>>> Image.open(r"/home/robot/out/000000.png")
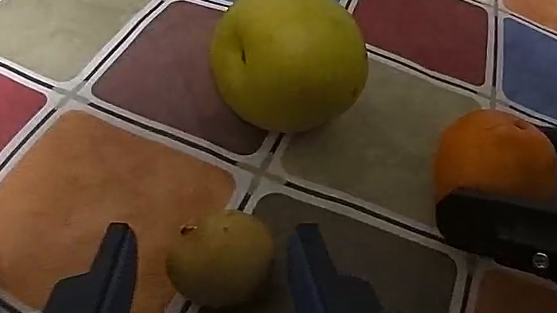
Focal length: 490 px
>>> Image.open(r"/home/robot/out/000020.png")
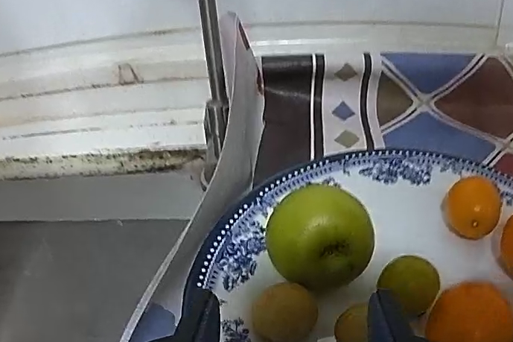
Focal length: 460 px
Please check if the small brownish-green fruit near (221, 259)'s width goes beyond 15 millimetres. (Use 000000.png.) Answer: Yes
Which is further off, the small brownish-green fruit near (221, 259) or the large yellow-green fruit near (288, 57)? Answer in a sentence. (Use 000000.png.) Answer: That would be the large yellow-green fruit.
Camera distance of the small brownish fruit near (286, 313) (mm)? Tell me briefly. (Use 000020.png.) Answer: 188 millimetres from the camera.
